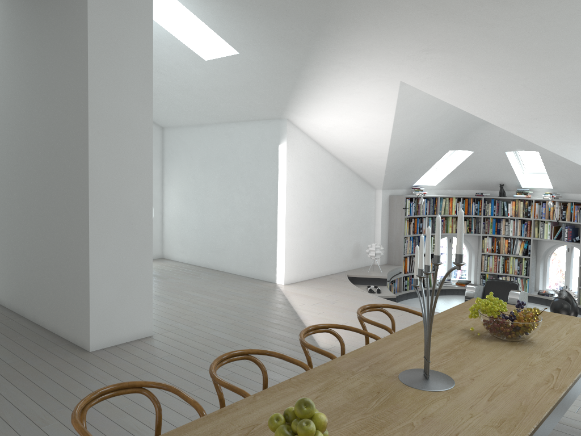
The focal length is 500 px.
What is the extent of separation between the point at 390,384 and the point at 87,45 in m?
4.09

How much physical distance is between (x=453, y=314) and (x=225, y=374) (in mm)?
2062

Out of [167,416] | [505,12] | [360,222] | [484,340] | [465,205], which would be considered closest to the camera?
[484,340]

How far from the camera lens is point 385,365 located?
8.59 feet

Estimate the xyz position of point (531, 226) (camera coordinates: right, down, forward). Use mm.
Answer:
(4719, 467, 9830)

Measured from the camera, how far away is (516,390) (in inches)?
92.2

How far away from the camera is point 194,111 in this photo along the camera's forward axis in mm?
8665

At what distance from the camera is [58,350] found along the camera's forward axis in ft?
16.2

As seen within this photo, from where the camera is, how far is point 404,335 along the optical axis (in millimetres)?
3100

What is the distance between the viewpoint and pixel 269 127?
8059mm

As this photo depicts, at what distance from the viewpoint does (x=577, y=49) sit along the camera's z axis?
448 cm

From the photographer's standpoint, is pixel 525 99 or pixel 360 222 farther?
pixel 360 222

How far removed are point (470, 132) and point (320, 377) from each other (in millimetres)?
7196

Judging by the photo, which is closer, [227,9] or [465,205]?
[227,9]

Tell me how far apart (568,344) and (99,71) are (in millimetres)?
4469

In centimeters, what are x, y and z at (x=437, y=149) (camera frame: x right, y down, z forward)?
(256, -94, 877)

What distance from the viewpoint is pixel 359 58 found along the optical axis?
5629 mm

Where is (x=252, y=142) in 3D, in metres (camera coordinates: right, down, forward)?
(-0.63, -1.00, 8.34)

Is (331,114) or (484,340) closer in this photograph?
(484,340)

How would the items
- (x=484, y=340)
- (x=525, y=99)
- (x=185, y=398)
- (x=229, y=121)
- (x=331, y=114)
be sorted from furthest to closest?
(x=229, y=121) → (x=331, y=114) → (x=525, y=99) → (x=484, y=340) → (x=185, y=398)

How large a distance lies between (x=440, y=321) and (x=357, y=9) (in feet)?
9.97

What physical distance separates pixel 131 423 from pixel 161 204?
688cm

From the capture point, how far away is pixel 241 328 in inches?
226
